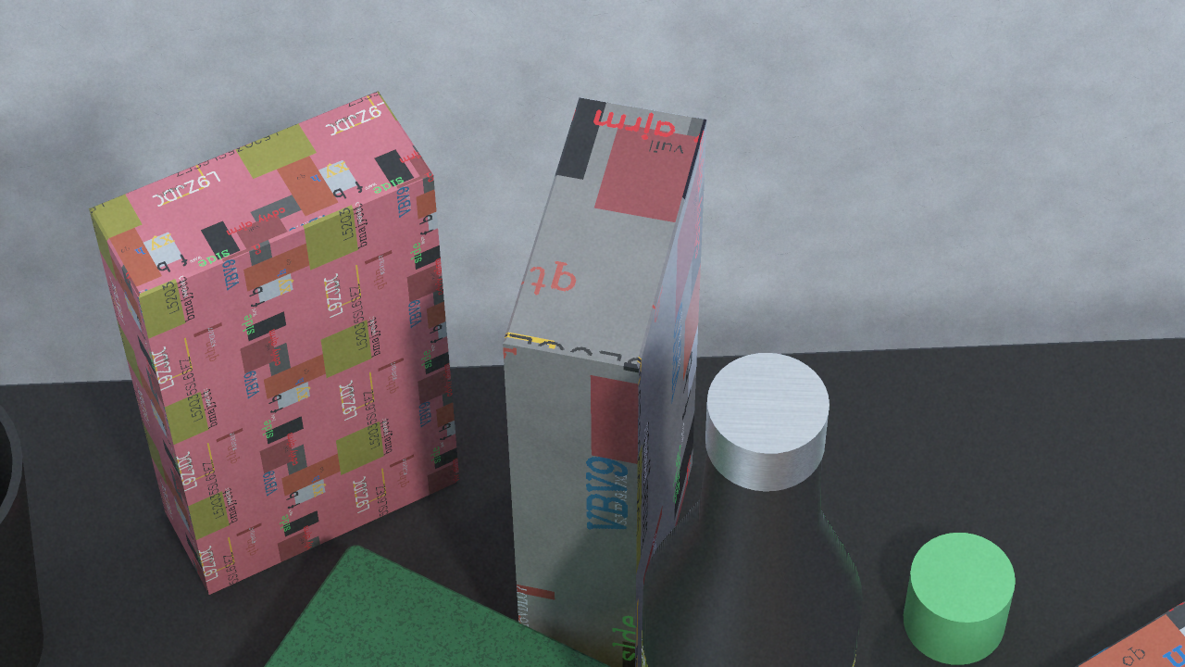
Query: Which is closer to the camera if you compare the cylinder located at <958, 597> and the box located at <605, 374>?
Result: The box.
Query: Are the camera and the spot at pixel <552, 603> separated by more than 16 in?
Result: Yes.
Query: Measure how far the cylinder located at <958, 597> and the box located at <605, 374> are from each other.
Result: 7.4 in.
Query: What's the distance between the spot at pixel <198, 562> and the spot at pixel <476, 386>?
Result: 4.7 in.
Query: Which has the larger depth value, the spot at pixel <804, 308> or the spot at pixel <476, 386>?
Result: The spot at pixel <804, 308>.
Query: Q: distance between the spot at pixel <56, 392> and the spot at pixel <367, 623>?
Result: 6.6 in.
